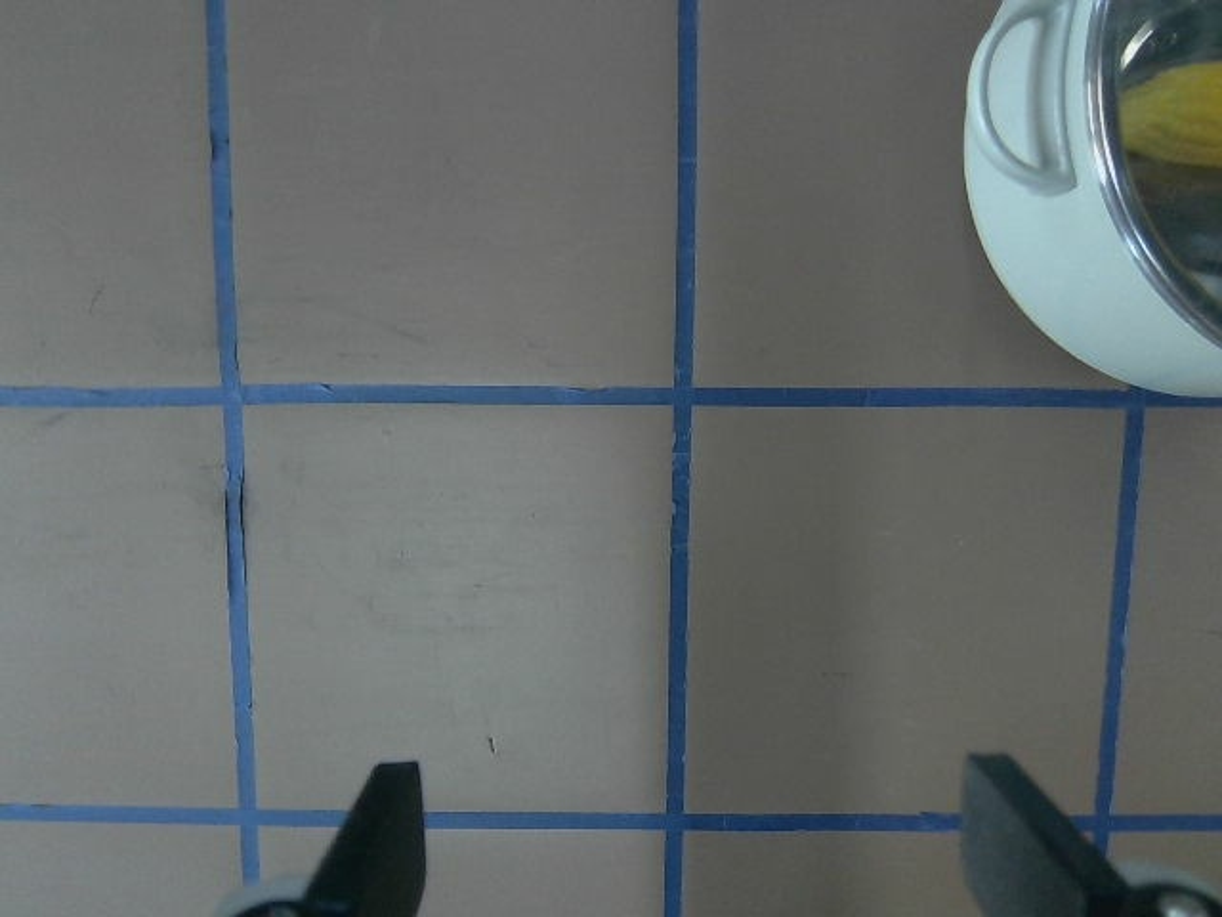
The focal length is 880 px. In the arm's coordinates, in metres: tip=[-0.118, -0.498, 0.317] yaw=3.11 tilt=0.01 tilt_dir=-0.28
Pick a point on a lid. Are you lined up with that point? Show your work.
Lid: at (1152, 48)
Going straight down, the gripper lands at: (648, 509)
Gap right in the picture ≈ 0.226 m
Gap up in the picture ≈ 0.216 m
Picture right, in the arm's axes = (cos(yaw), sin(yaw)) = (cos(3.11), sin(3.11)) = (-1.000, 0.032)
Picture up, in the arm's axes = (-sin(yaw), cos(yaw)) = (-0.032, -1.000)
Move = gap right · picture right + gap up · picture up = 0.226 · (-1.000, 0.032) + 0.216 · (-0.032, -1.000) = (-0.233, -0.209) m
Target = tip + move = (-0.118, -0.498) + (-0.233, -0.209) = (-0.351, -0.707) m
Length of the move = √((-0.233)² + (-0.209)²) = 0.313 m
Lined up (within 0.02 m)? 0.313 ≥ 0.02, so no
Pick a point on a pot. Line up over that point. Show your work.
Pot: at (1093, 138)
Going straight down, the gripper lands at: (648, 509)
Gap right in the picture ≈ 0.159 m
Gap up in the picture ≈ 0.156 m
Picture right, in the arm's axes = (cos(yaw), sin(yaw)) = (cos(3.11), sin(3.11)) = (-1.000, 0.032)
Picture up, in the arm's axes = (-sin(yaw), cos(yaw)) = (-0.032, -1.000)
Move = gap right · picture right + gap up · picture up = 0.159 · (-1.000, 0.032) + 0.156 · (-0.032, -1.000) = (-0.164, -0.151) m
Target = tip + move = (-0.118, -0.498) + (-0.164, -0.151) = (-0.282, -0.649) m
Length of the move = √((-0.164)² + (-0.151)²) = 0.223 m
Lined up before moving (within 0.02 m)? 0.223 ≥ 0.02, so no
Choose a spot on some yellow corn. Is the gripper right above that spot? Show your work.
Yellow corn: at (1169, 113)
Going straight down, the gripper lands at: (648, 509)
Gap right in the picture ≈ 0.216 m
Gap up in the picture ≈ 0.179 m
Picture right, in the arm's axes = (cos(yaw), sin(yaw)) = (cos(3.11), sin(3.11)) = (-1.000, 0.032)
Picture up, in the arm's axes = (-sin(yaw), cos(yaw)) = (-0.032, -1.000)
Move = gap right · picture right + gap up · picture up = 0.216 · (-1.000, 0.032) + 0.179 · (-0.032, -1.000) = (-0.222, -0.172) m
Target = tip + move = (-0.118, -0.498) + (-0.222, -0.172) = (-0.340, -0.670) m
Length of the move = √((-0.222)² + (-0.172)²) = 0.281 m
Lined up (within 0.02 m)? 0.281 ≥ 0.02, so no
